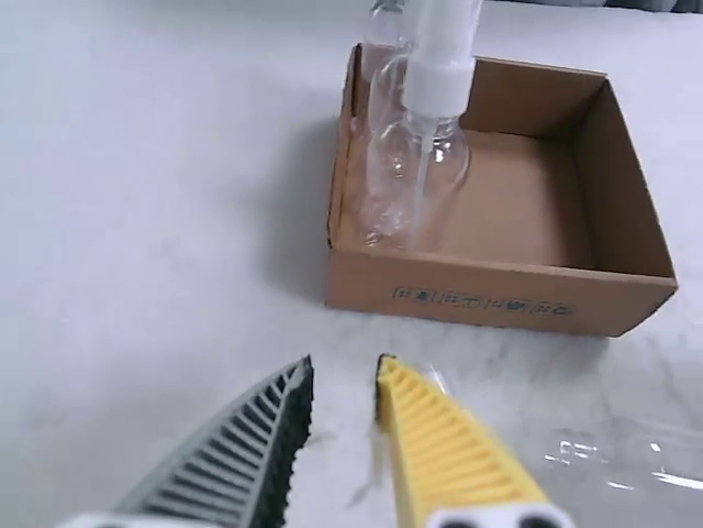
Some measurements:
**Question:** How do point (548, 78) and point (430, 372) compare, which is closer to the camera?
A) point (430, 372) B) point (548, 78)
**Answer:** A

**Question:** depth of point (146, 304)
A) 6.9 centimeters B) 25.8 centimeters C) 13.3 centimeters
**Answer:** B

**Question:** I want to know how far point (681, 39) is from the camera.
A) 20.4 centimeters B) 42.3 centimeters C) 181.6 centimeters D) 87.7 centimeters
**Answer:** B

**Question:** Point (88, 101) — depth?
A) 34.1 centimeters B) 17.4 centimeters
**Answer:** A

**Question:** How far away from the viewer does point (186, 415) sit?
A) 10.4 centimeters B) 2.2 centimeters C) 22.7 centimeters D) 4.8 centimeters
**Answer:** C

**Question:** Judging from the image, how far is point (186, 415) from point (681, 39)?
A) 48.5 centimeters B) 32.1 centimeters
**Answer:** A

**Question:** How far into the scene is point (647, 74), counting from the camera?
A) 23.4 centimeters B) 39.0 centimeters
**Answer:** B

